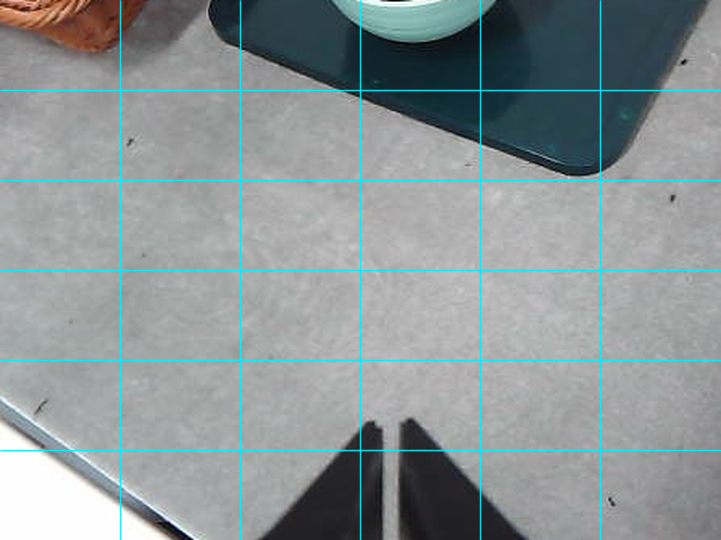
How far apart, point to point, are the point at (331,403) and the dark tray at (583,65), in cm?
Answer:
22.8 cm
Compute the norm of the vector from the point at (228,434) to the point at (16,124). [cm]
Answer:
24.6 cm
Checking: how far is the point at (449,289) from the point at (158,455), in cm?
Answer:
15.8 cm
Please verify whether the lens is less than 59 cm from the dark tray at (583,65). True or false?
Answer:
true
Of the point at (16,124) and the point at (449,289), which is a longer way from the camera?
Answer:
the point at (16,124)
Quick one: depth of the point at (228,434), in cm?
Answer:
34.3 cm
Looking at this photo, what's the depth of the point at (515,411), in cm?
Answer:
32.4 cm
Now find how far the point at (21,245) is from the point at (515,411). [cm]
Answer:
28.1 cm
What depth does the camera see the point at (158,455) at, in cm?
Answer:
34.5 cm
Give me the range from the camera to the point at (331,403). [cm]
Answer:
34.1 cm
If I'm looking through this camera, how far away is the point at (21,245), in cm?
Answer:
41.1 cm
